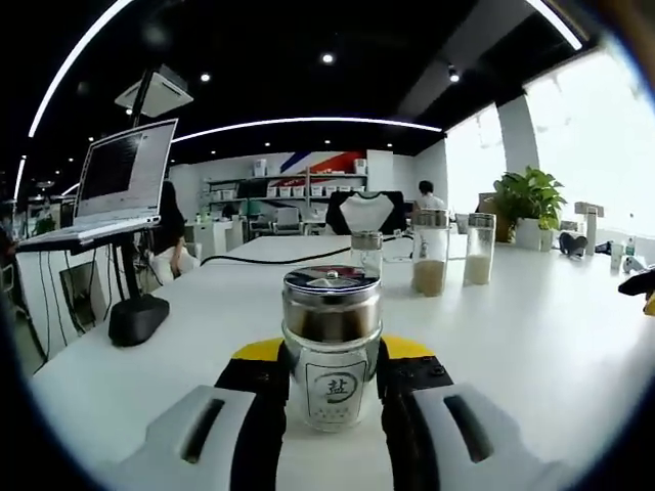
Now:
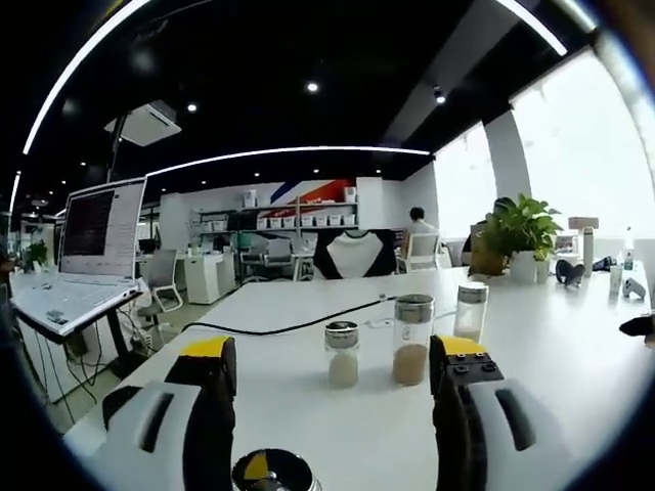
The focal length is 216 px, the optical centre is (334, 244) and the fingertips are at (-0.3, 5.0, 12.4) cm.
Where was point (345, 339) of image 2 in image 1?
[370, 240]
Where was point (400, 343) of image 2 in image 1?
[418, 259]
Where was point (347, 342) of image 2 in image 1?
[372, 244]
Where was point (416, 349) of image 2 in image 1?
[432, 264]
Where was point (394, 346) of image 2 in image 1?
[413, 262]
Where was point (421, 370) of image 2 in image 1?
[439, 285]
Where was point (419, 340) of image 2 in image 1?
[435, 256]
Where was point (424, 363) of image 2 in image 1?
[441, 280]
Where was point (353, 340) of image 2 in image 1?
[378, 244]
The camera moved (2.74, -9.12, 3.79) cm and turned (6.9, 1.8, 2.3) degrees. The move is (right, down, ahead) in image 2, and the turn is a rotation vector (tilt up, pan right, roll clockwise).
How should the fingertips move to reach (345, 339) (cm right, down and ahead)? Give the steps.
Same point in image 1: (370, 240)
Lens distortion: too large to triangulate
Depth by eye ≈ 24.6 cm
Right of the camera ≈ 1.3 cm
Down from the camera ≈ 11.6 cm
Offset = (right, down, depth) - fingertips = (1.3, 11.6, 24.6) - (-0.3, 5.0, 12.4) = (1.6, 6.6, 12.2) cm
Would the fingertips close on that exact spot? no
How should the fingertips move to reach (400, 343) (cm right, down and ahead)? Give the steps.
Same point in image 1: (418, 259)
Lens distortion: too large to triangulate
Depth by eye ≈ 24.6 cm
Right of the camera ≈ 8.4 cm
Down from the camera ≈ 12.7 cm
Offset = (right, down, depth) - fingertips = (8.4, 12.7, 24.6) - (-0.3, 5.0, 12.4) = (8.7, 7.7, 12.2) cm
Would the fingertips close on that exact spot? no
